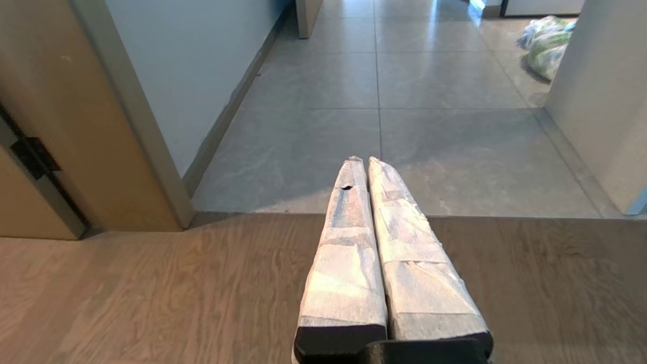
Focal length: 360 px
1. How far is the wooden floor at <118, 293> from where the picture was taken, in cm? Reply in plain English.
The wooden floor at <118, 293> has a depth from the camera of 88.2 cm.
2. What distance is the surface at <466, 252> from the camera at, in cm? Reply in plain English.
In camera coordinates, the surface at <466, 252> has a depth of 91.2 cm.
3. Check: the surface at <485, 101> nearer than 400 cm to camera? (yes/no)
Yes
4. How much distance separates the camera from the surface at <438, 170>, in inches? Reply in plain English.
The distance from the camera to the surface at <438, 170> is 45.8 in.
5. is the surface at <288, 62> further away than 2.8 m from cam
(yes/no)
No
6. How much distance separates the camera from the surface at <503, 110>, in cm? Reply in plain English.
The distance between the lens and the surface at <503, 110> is 143.2 cm.
